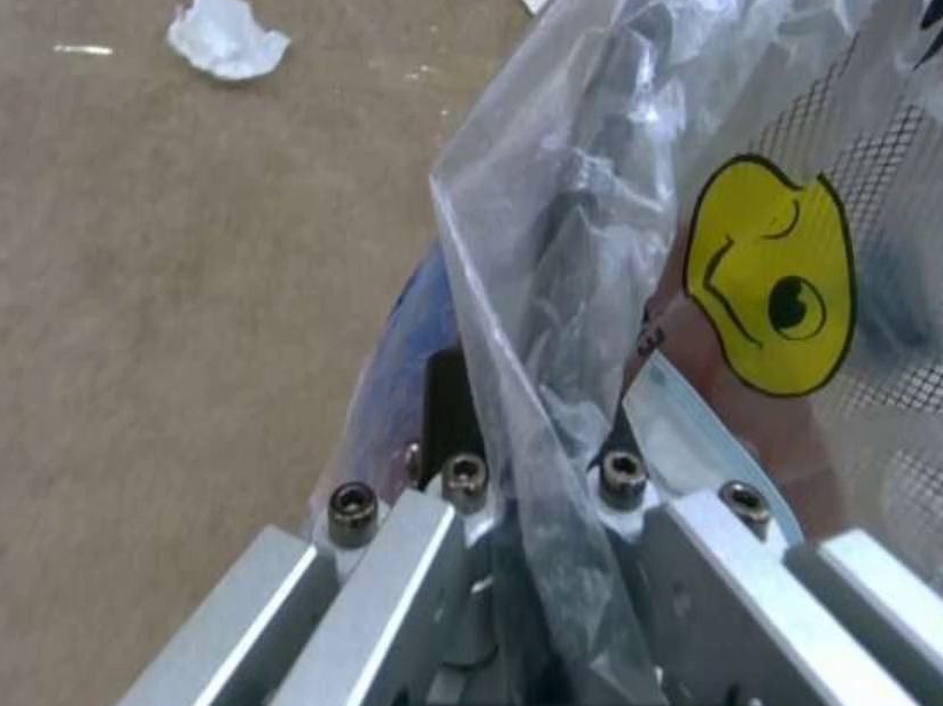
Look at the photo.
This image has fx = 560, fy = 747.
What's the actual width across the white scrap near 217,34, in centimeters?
roughly 9.6 cm
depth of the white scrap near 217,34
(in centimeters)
56.6 cm from the camera.
